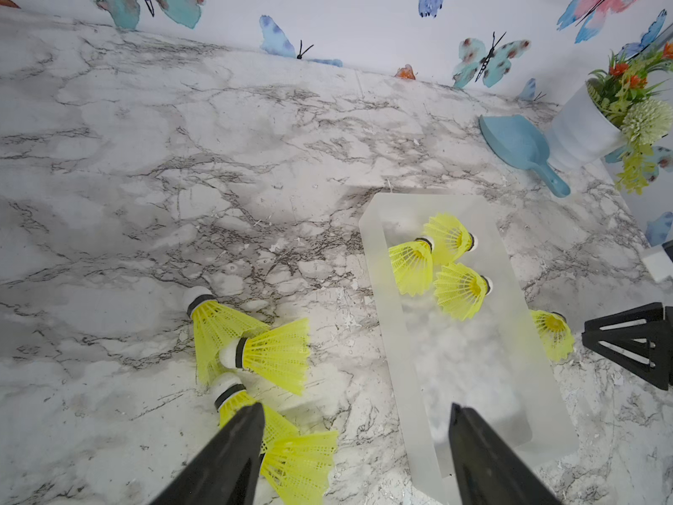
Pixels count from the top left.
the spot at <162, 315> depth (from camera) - 10.7 inches.
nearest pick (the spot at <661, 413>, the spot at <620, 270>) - The spot at <661, 413>.
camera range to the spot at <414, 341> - 12.8 inches.
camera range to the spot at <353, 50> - 18.3 inches.
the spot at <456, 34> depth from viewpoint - 18.6 inches.
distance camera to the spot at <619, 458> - 13.2 inches.
